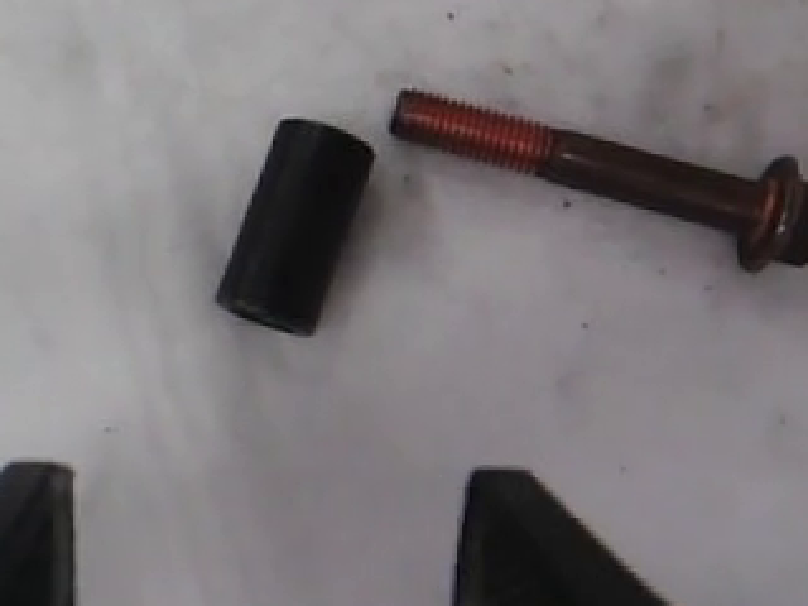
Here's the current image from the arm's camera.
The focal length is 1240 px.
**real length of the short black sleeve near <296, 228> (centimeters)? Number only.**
3.5

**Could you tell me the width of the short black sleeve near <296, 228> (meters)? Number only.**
0.017

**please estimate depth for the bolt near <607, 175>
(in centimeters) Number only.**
21.1

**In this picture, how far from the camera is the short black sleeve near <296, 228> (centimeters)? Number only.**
20.2

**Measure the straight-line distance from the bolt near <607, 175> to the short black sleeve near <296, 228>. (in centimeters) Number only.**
5.4

